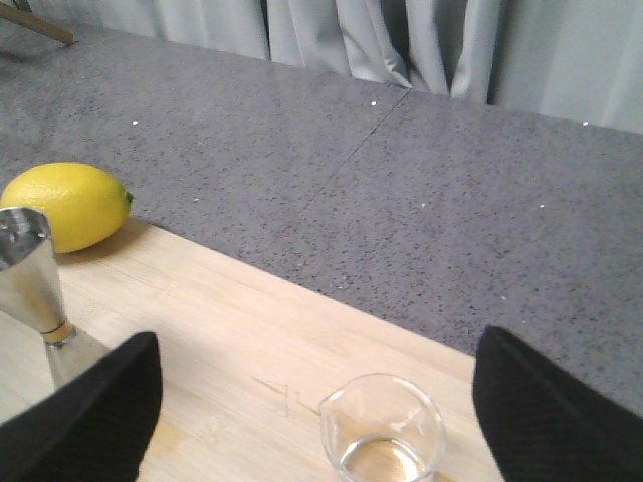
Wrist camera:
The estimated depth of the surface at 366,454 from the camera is 0.25 m.
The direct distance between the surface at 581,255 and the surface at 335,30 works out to 0.38 m.
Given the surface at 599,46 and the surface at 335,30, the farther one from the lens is the surface at 335,30.
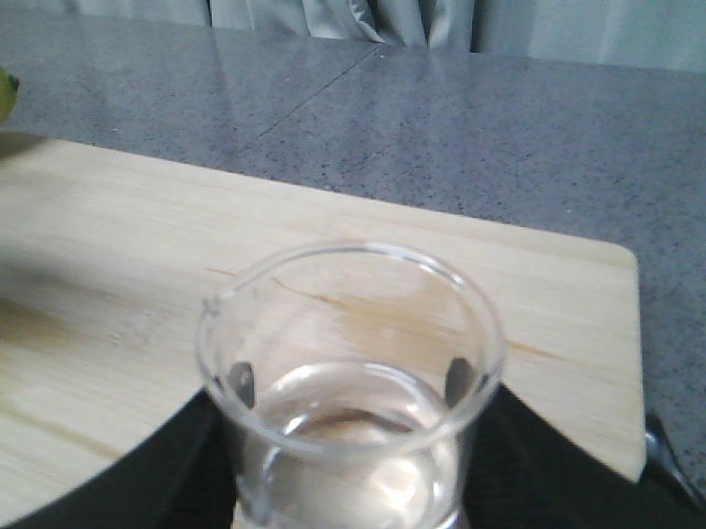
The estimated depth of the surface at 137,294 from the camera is 0.19 m.
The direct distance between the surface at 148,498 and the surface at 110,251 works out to 0.16 m.
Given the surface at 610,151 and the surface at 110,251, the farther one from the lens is the surface at 610,151.
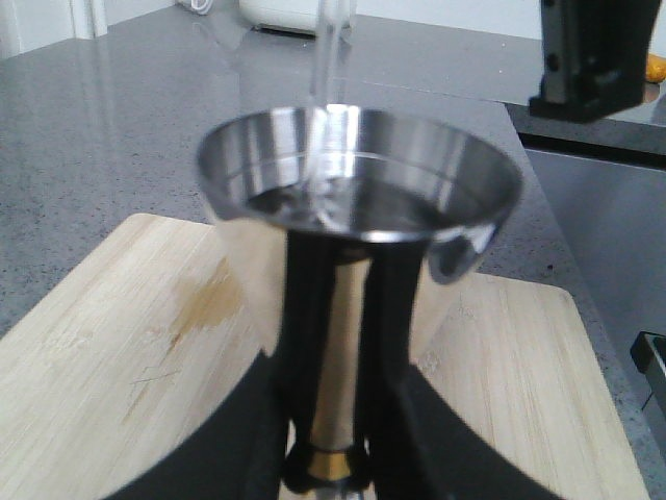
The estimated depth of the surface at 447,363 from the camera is 0.25 m.
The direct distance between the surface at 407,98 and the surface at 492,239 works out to 0.65 m.
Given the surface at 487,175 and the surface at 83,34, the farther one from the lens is the surface at 83,34.
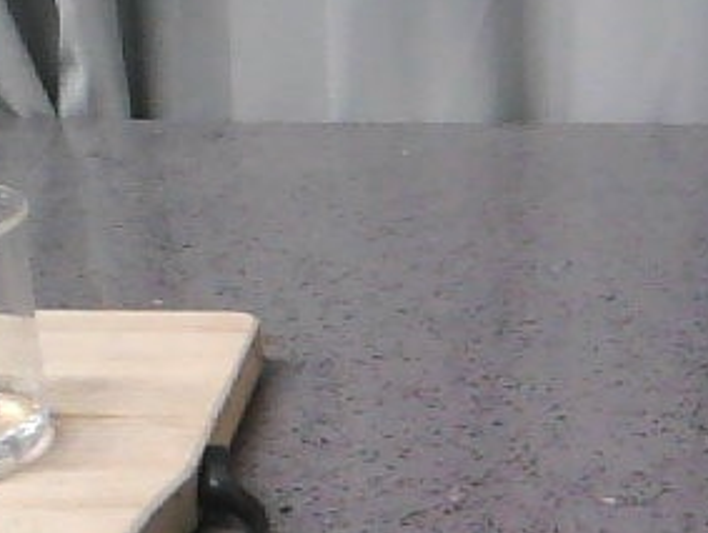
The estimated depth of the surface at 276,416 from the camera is 0.36 m.
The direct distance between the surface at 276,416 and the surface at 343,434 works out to 0.02 m.
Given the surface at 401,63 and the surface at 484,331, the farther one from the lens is the surface at 401,63.
